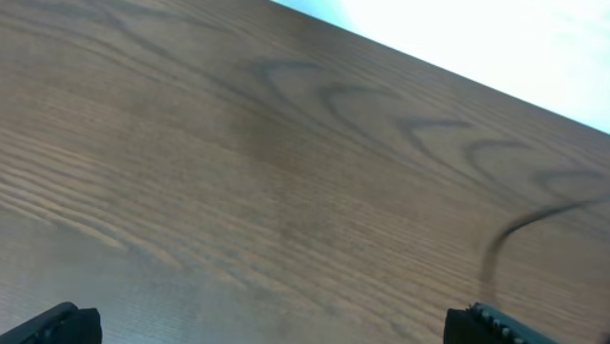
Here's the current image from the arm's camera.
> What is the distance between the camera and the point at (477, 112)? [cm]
55.5 centimetres.
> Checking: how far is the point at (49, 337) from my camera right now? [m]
0.070 metres.
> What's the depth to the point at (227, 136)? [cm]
46.1 centimetres.
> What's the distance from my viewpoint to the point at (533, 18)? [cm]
44.9 centimetres.
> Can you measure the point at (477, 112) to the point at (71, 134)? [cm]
50.8 centimetres.
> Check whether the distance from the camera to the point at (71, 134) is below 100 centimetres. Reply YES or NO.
YES.
